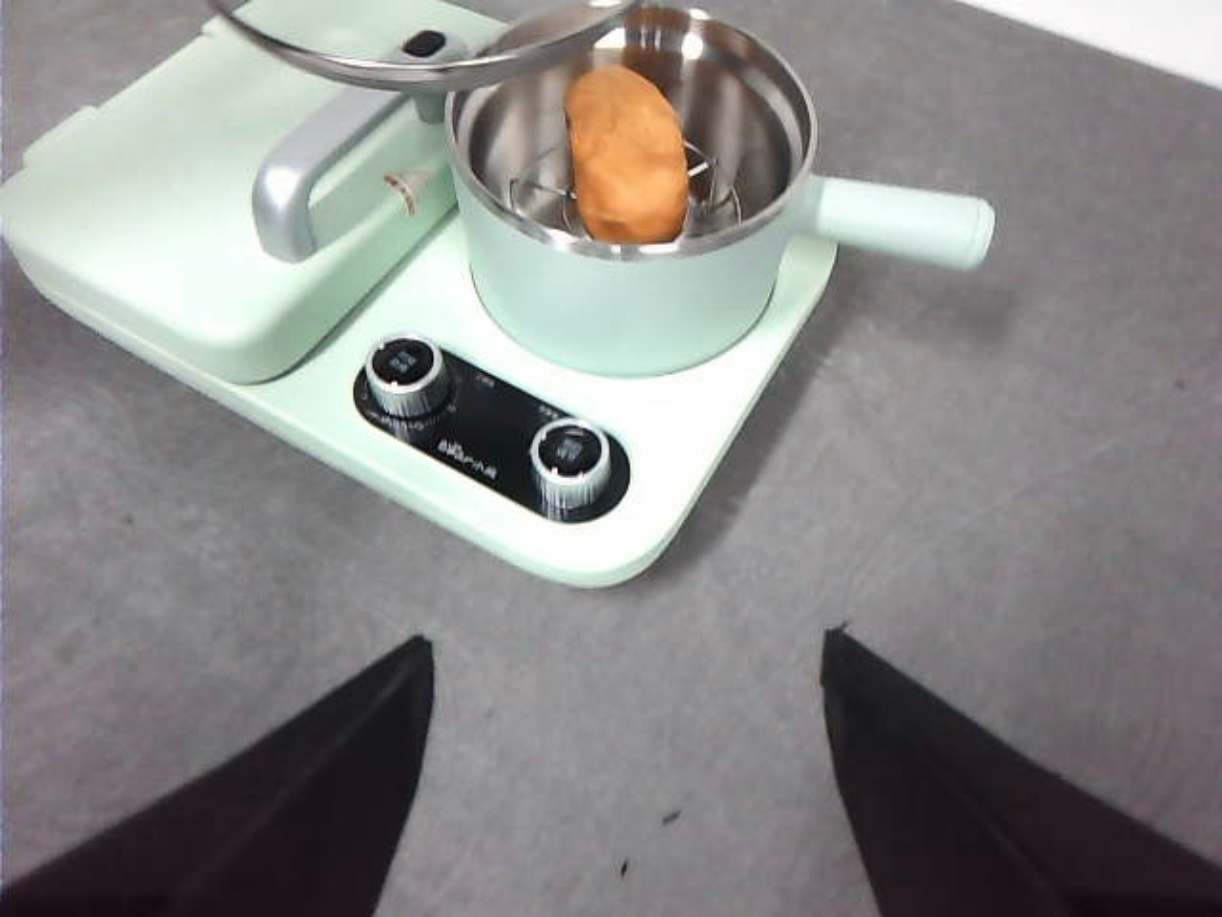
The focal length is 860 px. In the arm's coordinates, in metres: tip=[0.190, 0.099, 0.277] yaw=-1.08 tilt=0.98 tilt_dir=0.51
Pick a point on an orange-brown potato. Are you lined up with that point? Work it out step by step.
Orange-brown potato: at (629, 155)
Where the gripper would land, going straight down: (632, 913)
Error right in the image ~ -0.003 m
Error up in the image ~ 0.260 m
Image right, in the arm's axes = (cos(yaw), sin(yaw)) = (cos(-1.08), sin(-1.08)) = (0.471, -0.882)
Image up, in the arm's axes = (-sin(yaw), cos(yaw)) = (0.882, 0.471)
Move = error right * image right + error up * image up = -0.003 * (0.471, -0.882) + 0.260 * (0.882, 0.471) = (0.228, 0.125) m
New position = tip + move = (0.190, 0.099) + (0.228, 0.125) = (0.418, 0.224) m
Length of the move = sqrt(0.228**2 + 0.125**2) = 0.260 m
Lined up (within 0.02 m)? 0.260 >= 0.02, so no
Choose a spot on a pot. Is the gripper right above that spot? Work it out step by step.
Pot: at (631, 287)
Where the gripper would land, going straight down: (632, 913)
Error right in the image ~ -0.002 m
Error up in the image ~ 0.207 m
Image right, in the arm's axes = (cos(yaw), sin(yaw)) = (cos(-1.08), sin(-1.08)) = (0.471, -0.882)
Image up, in the arm's axes = (-sin(yaw), cos(yaw)) = (0.882, 0.471)
Move = error right * image right + error up * image up = -0.002 * (0.471, -0.882) + 0.207 * (0.882, 0.471) = (0.182, 0.099) m
New position = tip + move = (0.190, 0.099) + (0.182, 0.099) = (0.372, 0.198) m
Length of the move = sqrt(0.182**2 + 0.099**2) = 0.207 m
Lined up (within 0.02 m)? 0.207 >= 0.02, so no
